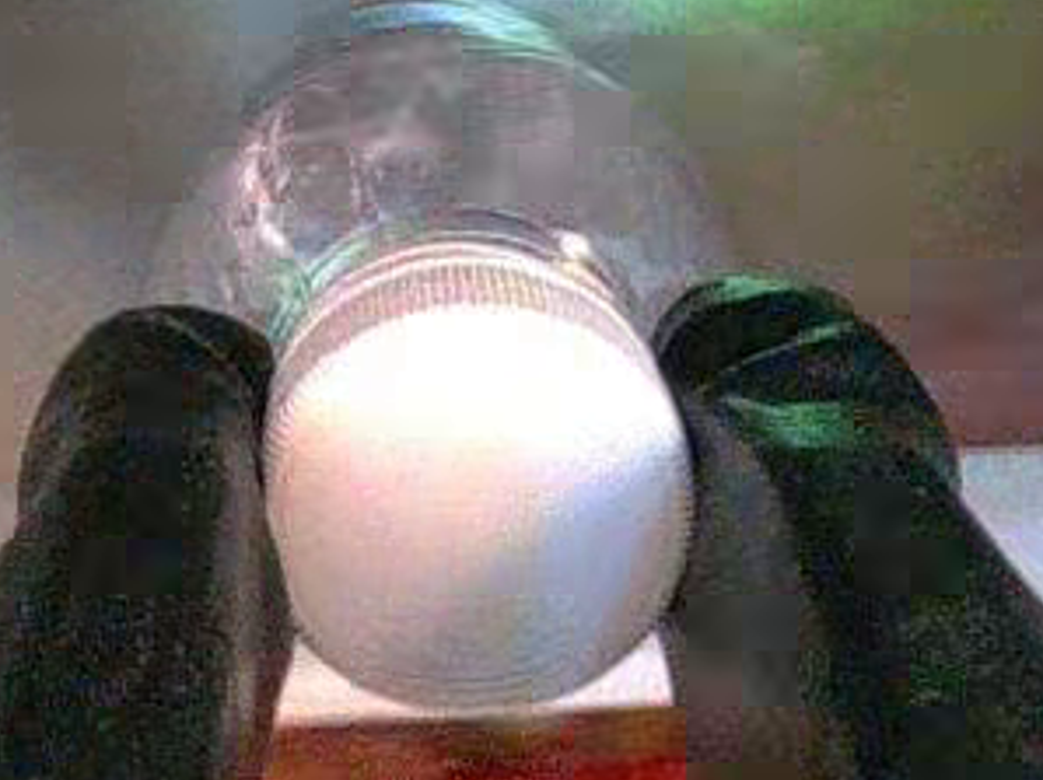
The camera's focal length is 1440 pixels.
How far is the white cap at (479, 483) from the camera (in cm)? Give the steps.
Actual size ≈ 2.9 cm
Endpoints: (479, 243), (479, 708)
Apparent size = 708 - 243 = 465 px
Distance from the camera = focal length × actual size / apparent size = 1440 × 2.9 / 465 = 9.0 cm
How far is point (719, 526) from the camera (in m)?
0.08
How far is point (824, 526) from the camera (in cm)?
7.2
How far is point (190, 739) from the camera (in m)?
0.06
